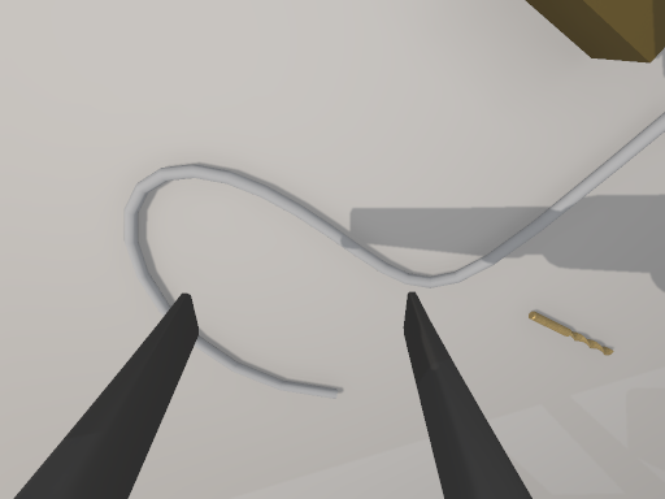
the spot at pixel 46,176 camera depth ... 167 millimeters
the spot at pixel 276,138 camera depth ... 160 millimeters
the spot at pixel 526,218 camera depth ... 182 millimeters
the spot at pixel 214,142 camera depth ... 160 millimeters
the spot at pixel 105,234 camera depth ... 182 millimeters
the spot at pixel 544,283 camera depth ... 202 millimeters
